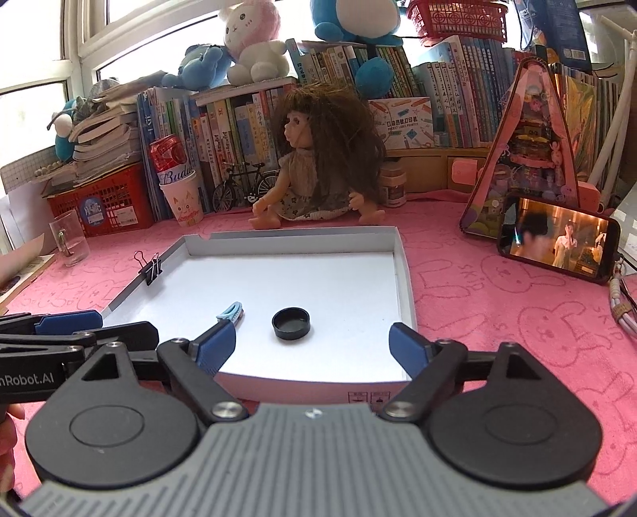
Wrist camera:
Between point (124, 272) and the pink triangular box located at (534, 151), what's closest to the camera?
the pink triangular box located at (534, 151)
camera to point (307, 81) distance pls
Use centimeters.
50.3 centimeters
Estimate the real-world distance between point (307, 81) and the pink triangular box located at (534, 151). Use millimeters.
416 millimeters
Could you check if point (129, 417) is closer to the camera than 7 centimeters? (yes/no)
yes
